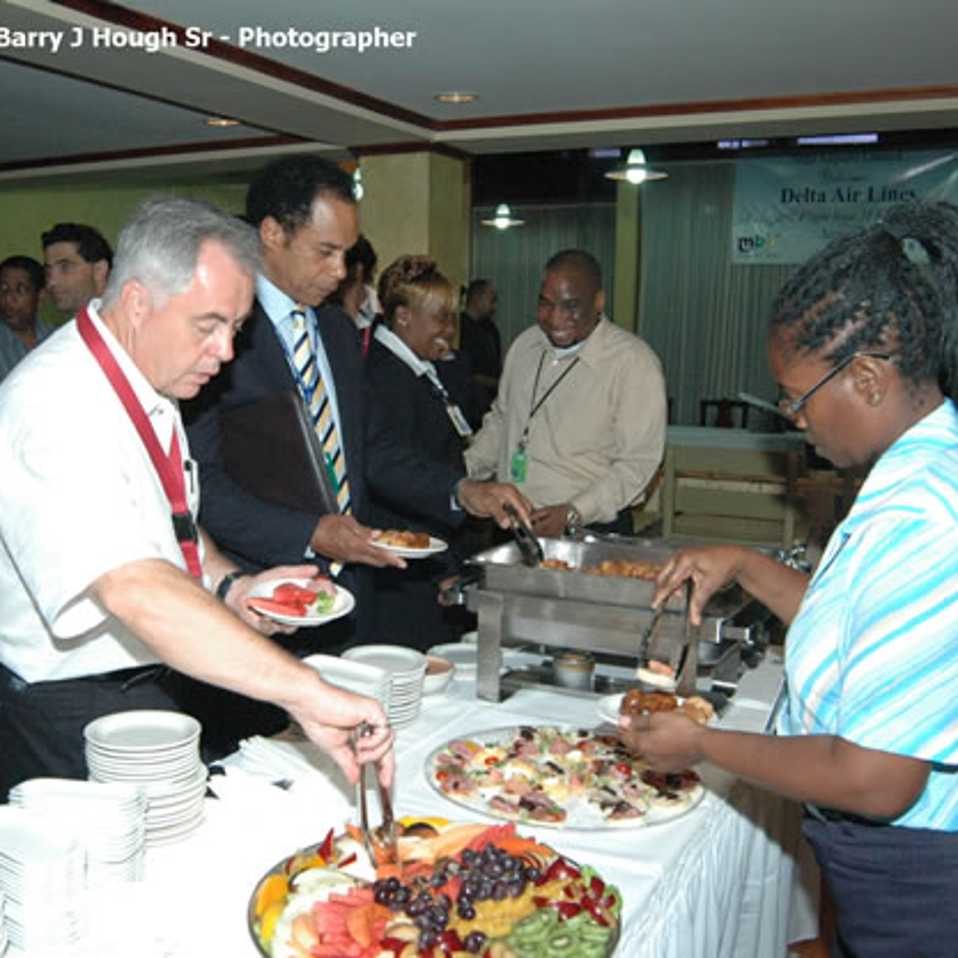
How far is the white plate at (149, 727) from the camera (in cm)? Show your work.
Edges: (85, 729), (200, 729)
True size ≈ 14.7 cm
Apparent size = 200 - 85 = 115 px
Focal length ≈ 1060 px
Distance from the camera = focal length × true size / apparent size = 1060 × 14.7 / 115 = 135.5 cm
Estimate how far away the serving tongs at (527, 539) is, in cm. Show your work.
Edges: (509, 506), (537, 565)
True size ≈ 13.3 cm
Apparent size = √((537 - 509)² + (565 - 506)²) = 65 px
Distance from the camera = focal length × true size / apparent size = 1060 × 13.3 / 65 = 216.9 cm
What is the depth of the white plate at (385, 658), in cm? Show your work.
Edges: (345, 651), (427, 666)
True size ≈ 14.8 cm
Apparent size = √((427 - 345)² + (666 - 651)²) = 83 px
Distance from the camera = focal length × true size / apparent size = 1060 × 14.8 / 83 = 189.0 cm
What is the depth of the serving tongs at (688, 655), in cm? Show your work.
Edges: (688, 581), (672, 692)
True size ≈ 19.1 cm
Apparent size = √((688 - 672)² + (692 - 581)²) = 112 px
Distance from the camera = focal length × true size / apparent size = 1060 × 19.1 / 112 = 180.8 cm
